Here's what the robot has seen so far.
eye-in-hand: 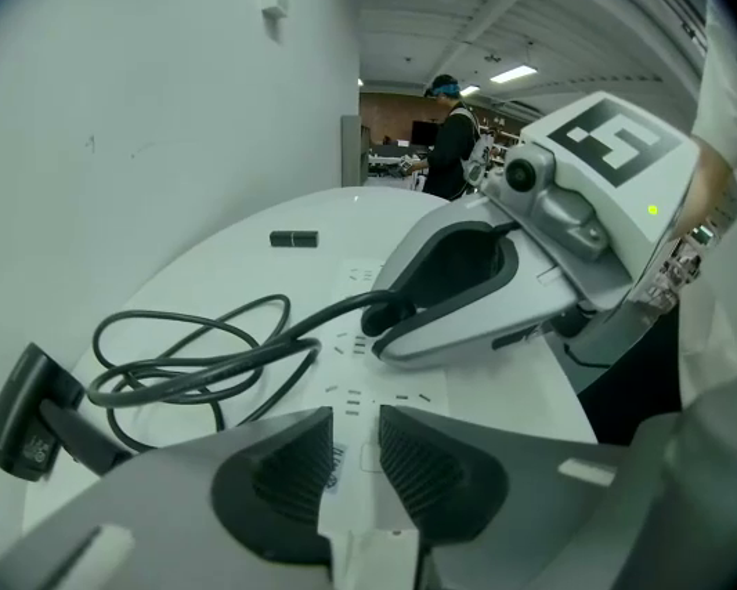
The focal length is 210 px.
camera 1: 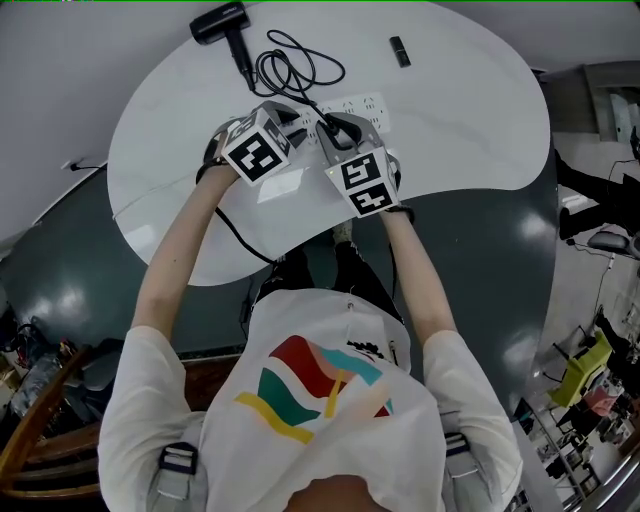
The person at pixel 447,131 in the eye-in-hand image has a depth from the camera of 127.5 centimetres.
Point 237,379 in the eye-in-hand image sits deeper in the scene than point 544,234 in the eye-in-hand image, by 4.9 centimetres.
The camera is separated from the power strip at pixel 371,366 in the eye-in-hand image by 14.0 centimetres.
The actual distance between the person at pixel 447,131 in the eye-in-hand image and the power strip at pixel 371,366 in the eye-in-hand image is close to 179.1 centimetres.
